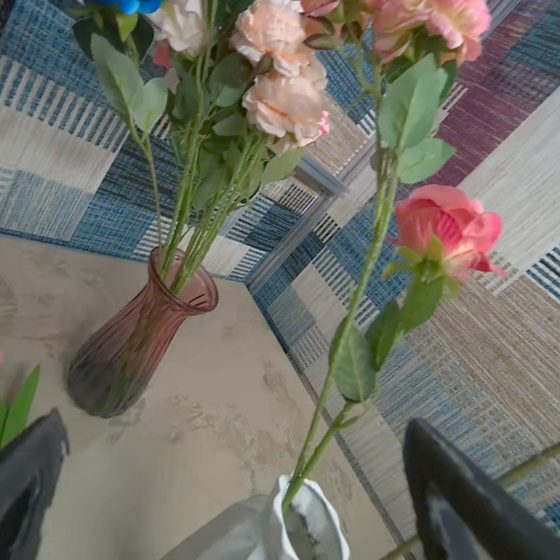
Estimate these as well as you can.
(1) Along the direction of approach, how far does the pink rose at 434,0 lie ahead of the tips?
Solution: Looks like 8.5 inches.
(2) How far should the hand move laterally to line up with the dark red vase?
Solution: From here, 6.0 inches to the left.
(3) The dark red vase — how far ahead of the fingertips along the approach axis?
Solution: Around 10.1 inches to go.
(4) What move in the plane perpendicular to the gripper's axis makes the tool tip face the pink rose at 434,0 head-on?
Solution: Roughly 5.3 inches to the right and 4.6 inches up.
